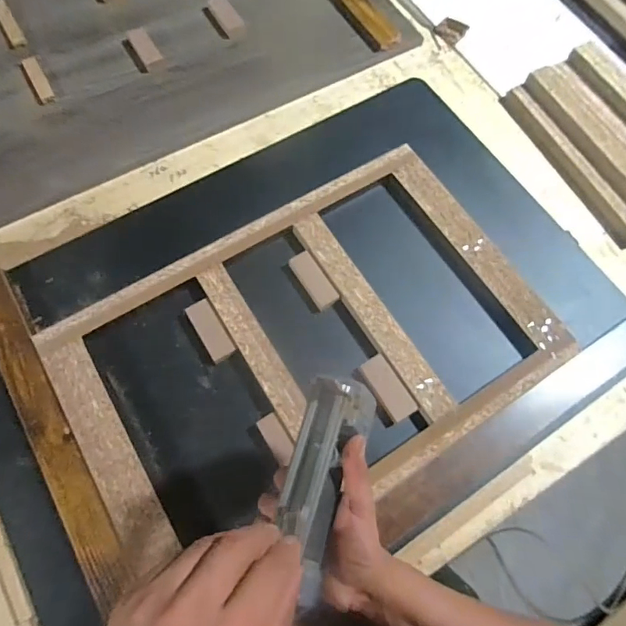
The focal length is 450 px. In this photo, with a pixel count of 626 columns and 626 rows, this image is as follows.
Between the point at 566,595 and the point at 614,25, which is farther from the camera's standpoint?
the point at 566,595

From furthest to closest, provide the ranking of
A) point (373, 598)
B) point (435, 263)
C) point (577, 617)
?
point (577, 617), point (435, 263), point (373, 598)

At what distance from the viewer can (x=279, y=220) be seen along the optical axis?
611 millimetres

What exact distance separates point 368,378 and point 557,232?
0.356 m

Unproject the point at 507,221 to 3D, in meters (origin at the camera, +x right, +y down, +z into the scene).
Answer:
(0.279, -0.131, 0.646)

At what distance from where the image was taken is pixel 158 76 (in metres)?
0.729

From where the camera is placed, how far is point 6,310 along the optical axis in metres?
0.558

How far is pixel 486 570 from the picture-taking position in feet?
4.089

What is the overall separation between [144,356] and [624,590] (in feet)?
4.683

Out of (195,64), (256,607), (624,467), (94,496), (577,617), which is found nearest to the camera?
(256,607)

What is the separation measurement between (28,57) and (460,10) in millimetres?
754

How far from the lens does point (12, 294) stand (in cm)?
57.2

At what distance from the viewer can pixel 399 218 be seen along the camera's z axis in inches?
25.59

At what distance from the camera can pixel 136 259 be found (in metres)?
0.623

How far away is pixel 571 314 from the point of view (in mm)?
590

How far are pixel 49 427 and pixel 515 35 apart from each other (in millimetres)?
956

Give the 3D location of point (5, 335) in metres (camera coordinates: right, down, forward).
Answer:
(-0.373, 0.027, 0.547)

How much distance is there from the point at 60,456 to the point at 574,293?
2.176ft

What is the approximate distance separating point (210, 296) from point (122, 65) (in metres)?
0.445

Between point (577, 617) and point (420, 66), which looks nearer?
point (420, 66)

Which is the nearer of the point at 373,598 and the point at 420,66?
the point at 373,598

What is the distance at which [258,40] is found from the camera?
769 mm

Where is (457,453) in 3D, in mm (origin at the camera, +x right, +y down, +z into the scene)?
(165, 160, 515)
